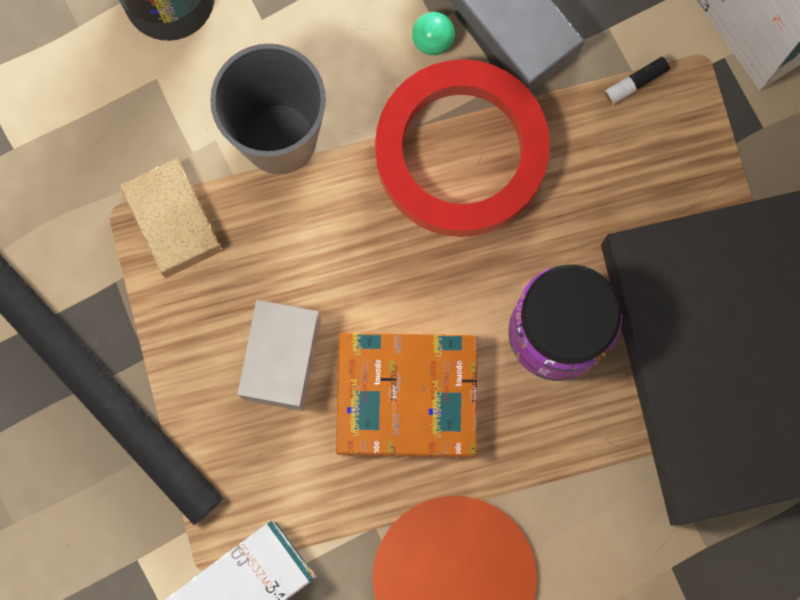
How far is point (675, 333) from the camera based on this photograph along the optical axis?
107.9 cm

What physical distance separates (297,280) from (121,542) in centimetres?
19.7

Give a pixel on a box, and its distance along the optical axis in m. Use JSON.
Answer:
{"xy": [407, 395], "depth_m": 1.089}

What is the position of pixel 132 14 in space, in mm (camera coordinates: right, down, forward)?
(-167, -179, 1108)

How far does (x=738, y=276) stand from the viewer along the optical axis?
1084mm

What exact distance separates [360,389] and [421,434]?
4.7 centimetres

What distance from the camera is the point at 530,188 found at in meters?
1.109

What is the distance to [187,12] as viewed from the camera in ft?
3.625

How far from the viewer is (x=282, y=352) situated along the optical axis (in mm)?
1075

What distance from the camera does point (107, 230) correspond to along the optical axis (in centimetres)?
113.1

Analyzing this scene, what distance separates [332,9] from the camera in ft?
3.773

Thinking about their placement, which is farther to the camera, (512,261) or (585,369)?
(512,261)

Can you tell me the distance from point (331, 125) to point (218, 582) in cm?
29.9

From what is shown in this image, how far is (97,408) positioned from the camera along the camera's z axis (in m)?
1.092

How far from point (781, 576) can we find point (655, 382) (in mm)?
149

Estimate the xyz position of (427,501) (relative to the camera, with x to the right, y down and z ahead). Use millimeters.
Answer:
(17, 125, 1103)

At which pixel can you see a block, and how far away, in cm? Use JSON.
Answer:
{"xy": [279, 355], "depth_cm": 107.4}
